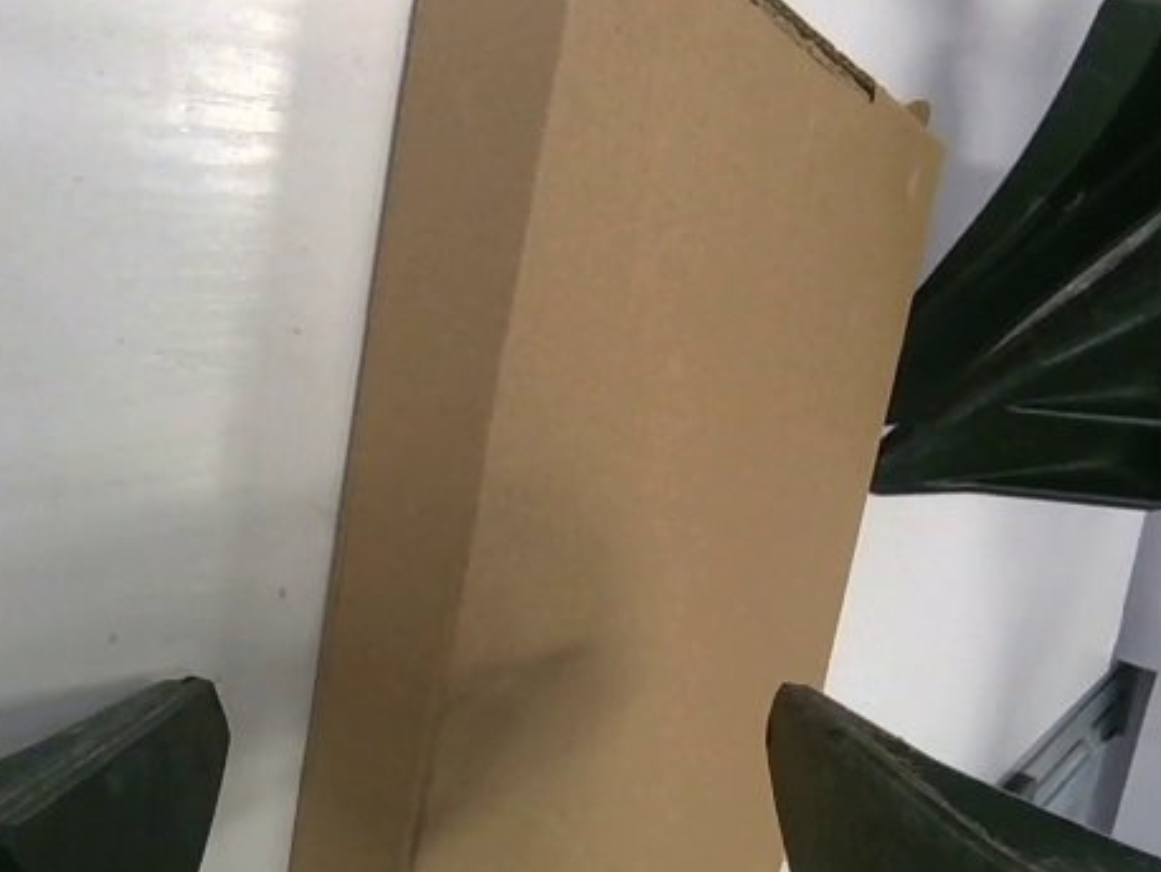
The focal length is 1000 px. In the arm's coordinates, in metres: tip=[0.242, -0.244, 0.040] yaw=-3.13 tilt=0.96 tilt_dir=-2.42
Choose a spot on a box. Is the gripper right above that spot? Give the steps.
Box: at (612, 477)
Spot straight below the gripper: (472, 688)
Error right in the picture ≈ 0.030 m
Error up in the picture ≈ 0.028 m
Picture right, in the arm's axes = (cos(yaw), sin(yaw)) = (cos(-3.13), sin(-3.13)) = (-1.000, -0.012)
Picture up, in the arm's axes = (-sin(yaw), cos(yaw)) = (0.012, -1.000)
Move = error right × picture right + error up × picture up = 0.030 × (-1.000, -0.012) + 0.028 × (0.012, -1.000) = (-0.030, -0.028) m
Target = tip + move = (0.242, -0.244) + (-0.030, -0.028) = (0.212, -0.272) m
Length of the move = √((-0.030)² + (-0.028)²) = 0.041 m
Lined up (within 0.02 m)? 0.041 ≥ 0.02, so no
